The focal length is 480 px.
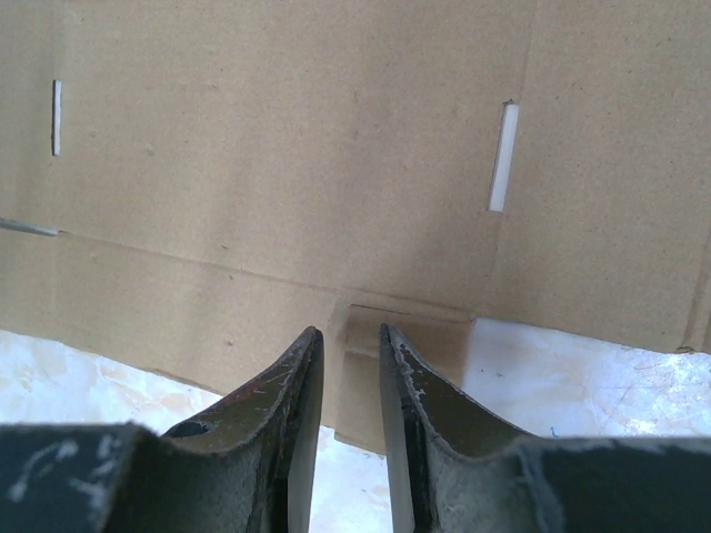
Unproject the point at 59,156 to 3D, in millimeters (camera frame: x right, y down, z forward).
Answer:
(-120, -45, 195)

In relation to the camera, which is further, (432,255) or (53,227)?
(53,227)

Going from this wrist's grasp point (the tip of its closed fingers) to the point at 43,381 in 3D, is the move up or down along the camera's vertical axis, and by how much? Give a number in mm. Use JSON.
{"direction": "down", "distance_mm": 30}

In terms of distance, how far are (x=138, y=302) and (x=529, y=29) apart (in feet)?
0.540

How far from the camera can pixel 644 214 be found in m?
0.121

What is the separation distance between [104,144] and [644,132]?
0.598 ft

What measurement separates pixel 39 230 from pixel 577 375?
0.214 metres

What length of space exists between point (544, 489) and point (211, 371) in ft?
0.533

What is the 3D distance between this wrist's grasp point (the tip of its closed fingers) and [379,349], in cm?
1.0

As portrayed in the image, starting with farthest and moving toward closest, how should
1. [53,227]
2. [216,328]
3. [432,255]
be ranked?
[53,227] → [216,328] → [432,255]

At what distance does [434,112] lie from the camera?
138mm

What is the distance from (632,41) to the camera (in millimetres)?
118

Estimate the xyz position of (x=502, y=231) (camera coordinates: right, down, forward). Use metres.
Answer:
(0.042, -0.010, 0.135)

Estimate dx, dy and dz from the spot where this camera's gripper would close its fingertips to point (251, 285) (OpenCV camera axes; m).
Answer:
(-0.035, -0.015, 0.020)

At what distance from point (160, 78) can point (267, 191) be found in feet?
0.193

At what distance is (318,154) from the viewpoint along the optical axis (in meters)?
0.153

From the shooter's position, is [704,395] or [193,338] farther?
[193,338]

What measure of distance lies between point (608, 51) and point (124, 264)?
178mm

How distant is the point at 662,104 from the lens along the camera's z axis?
117 millimetres

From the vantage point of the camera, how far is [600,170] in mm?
124

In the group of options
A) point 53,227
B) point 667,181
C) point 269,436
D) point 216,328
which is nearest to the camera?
point 269,436

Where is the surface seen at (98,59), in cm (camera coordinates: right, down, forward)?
(-9.7, -7.8, 18.2)

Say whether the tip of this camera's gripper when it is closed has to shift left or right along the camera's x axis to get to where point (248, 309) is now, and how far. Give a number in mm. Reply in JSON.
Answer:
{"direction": "left", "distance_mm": 37}

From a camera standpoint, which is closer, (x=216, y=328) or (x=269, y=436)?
(x=269, y=436)

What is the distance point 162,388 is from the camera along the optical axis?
190 mm

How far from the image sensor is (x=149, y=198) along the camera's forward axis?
18.1 cm

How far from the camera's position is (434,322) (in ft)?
0.477
